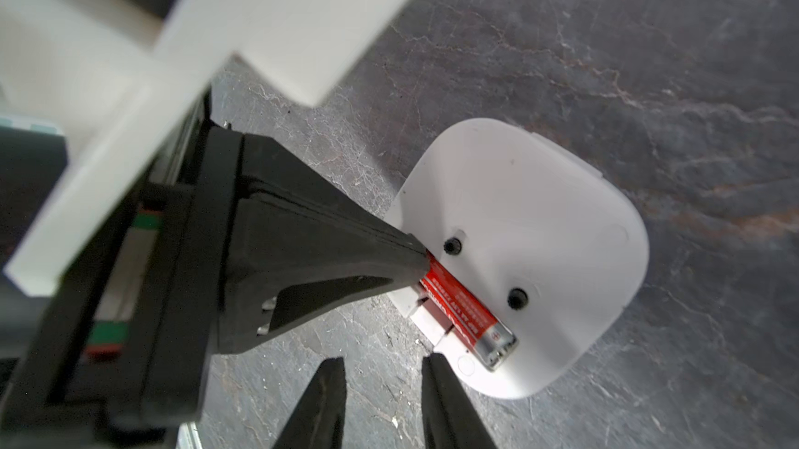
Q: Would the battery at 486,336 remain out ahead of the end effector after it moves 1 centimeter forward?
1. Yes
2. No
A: 1. Yes
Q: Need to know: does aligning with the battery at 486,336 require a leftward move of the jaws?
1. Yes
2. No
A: 2. No
